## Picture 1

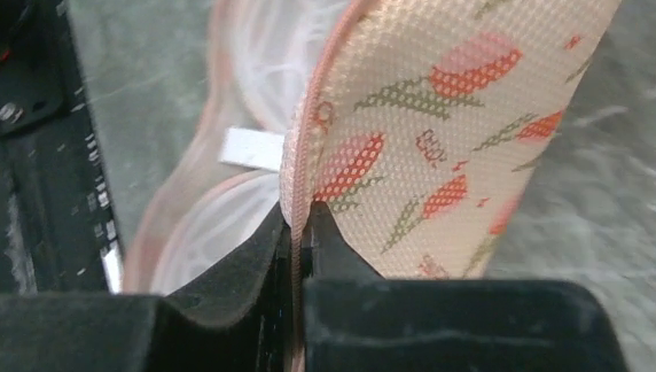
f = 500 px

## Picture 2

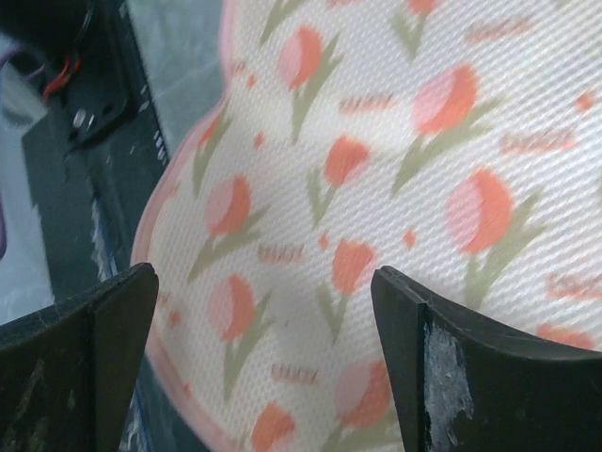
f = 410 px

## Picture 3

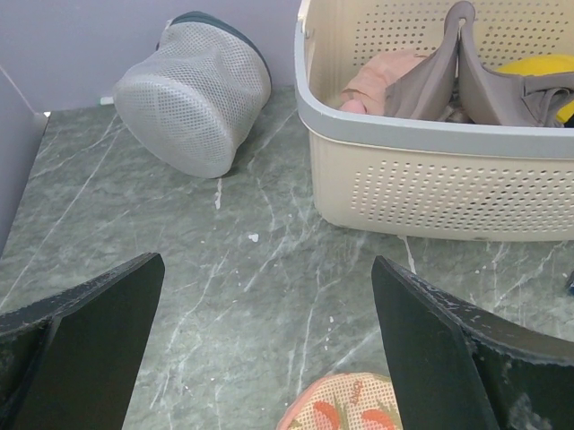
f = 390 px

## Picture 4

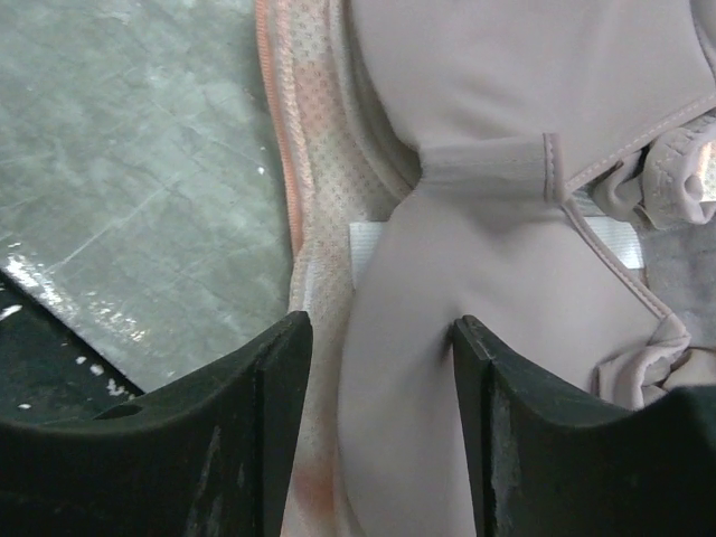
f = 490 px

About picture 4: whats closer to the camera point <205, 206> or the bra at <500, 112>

the bra at <500, 112>

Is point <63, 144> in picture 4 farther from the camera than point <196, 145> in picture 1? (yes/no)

no

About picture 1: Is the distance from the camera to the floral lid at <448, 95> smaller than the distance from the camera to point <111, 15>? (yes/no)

yes

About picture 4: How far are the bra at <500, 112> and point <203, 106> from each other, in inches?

approx. 3.9 inches

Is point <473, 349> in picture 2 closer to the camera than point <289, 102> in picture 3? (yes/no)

yes

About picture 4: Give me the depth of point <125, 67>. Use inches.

approx. 6.4 inches

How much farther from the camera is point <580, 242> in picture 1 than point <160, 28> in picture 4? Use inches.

4.6 inches

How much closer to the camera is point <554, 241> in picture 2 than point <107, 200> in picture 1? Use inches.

7.2 inches

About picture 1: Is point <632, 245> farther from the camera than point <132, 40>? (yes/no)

no

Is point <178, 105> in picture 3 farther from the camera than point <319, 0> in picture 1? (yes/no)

yes

